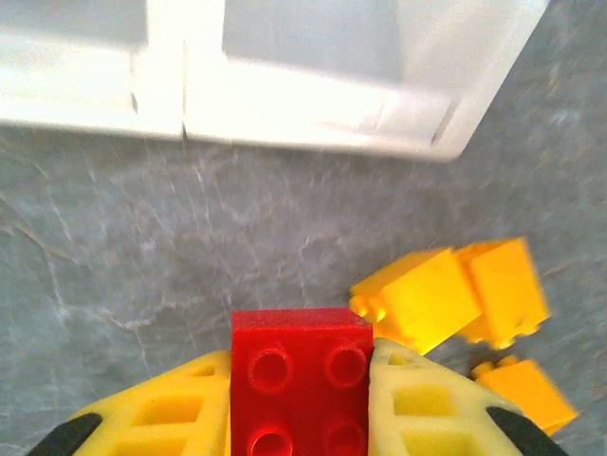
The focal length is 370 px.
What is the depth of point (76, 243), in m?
0.147
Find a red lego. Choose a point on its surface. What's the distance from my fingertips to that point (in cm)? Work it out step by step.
Where the fingertips would meet: at (303, 367), depth ≈ 9.4 cm
Red lego: at (300, 361), depth ≈ 8.0 cm
Ahead = object depth − fingertip depth = 8.0 − 9.4 = -1.4 cm
Right of the fingertips ≈ -0.1 cm
Down from the fingertips ≈ -0.6 cm
Total distance = √(ahead² + right² + down²) = √((-1.4)² + (-0.1)² + (-0.6)²) = 1.5 cm
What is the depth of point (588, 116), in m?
0.240
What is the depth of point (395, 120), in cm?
15.1
